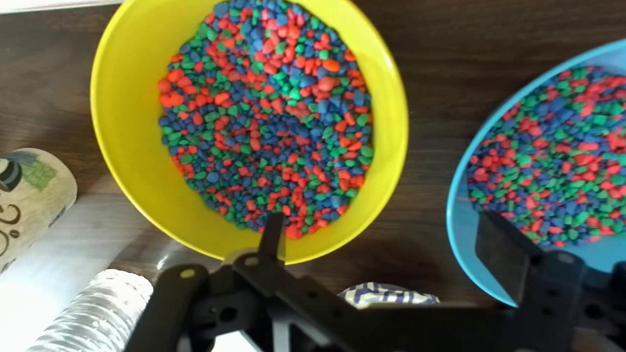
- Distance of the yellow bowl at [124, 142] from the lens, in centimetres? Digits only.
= 21.5
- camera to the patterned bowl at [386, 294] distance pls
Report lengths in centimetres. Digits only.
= 29.2
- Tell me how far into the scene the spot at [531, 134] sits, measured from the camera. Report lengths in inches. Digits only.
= 9.1
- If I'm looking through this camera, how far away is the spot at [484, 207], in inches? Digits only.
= 10.2
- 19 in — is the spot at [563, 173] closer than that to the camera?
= Yes
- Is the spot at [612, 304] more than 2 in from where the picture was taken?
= Yes
